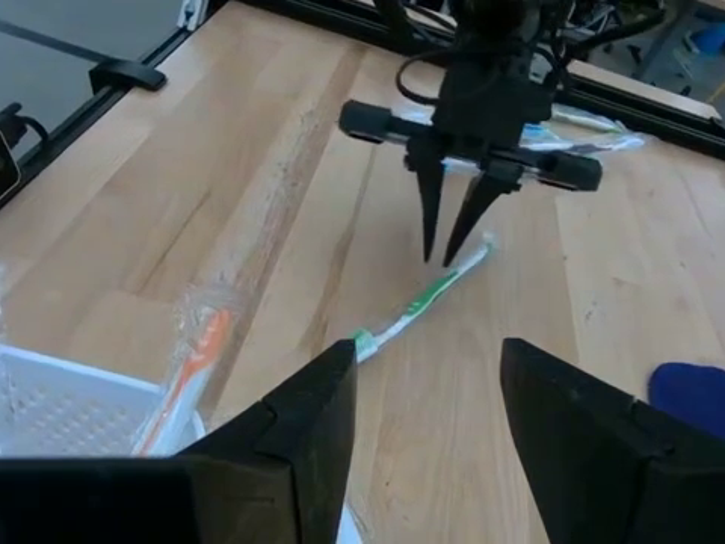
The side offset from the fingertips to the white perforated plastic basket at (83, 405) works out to 12.9 cm left.
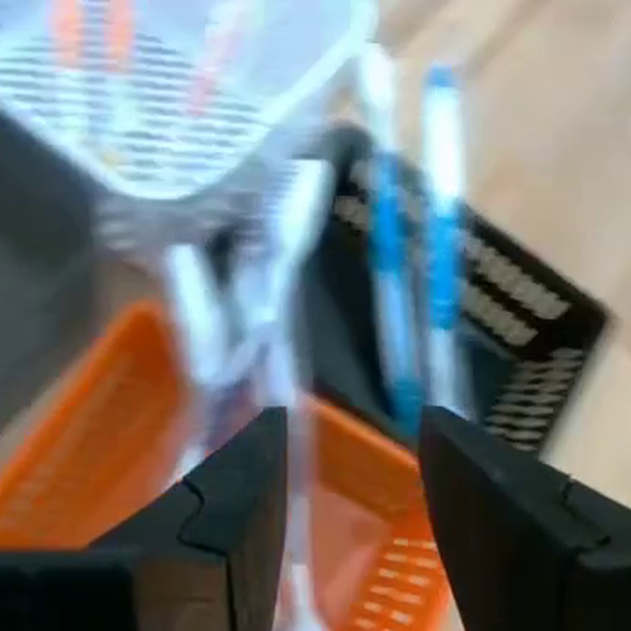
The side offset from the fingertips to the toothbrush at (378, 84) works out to 2.7 cm right.
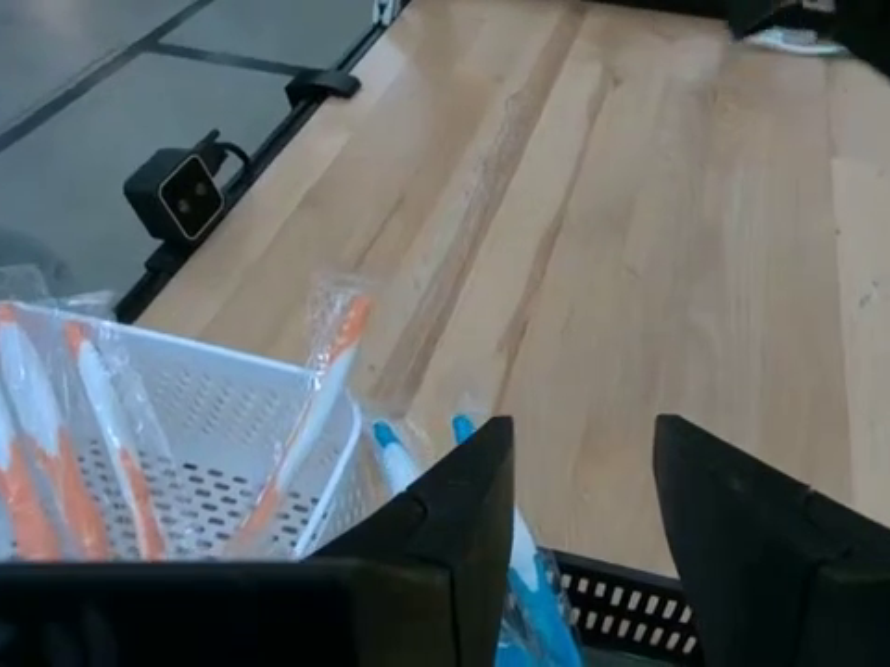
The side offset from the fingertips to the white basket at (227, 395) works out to 14.1 cm left.
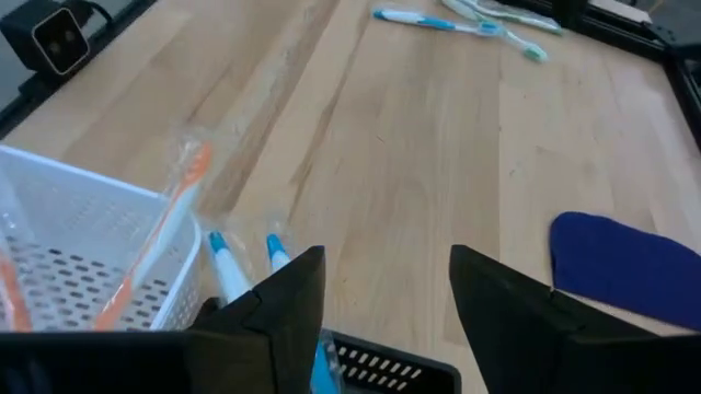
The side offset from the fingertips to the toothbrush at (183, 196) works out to 9.6 cm left.
